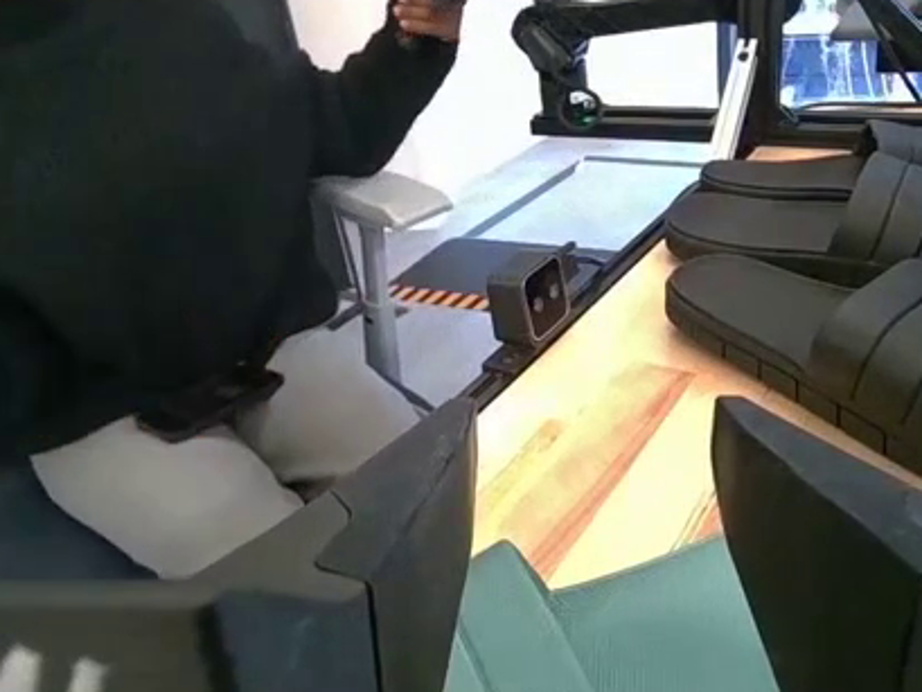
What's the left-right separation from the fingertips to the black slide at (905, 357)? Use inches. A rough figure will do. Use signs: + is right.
+6
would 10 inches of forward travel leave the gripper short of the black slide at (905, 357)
no
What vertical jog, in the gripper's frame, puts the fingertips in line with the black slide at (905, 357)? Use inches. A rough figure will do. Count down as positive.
+3
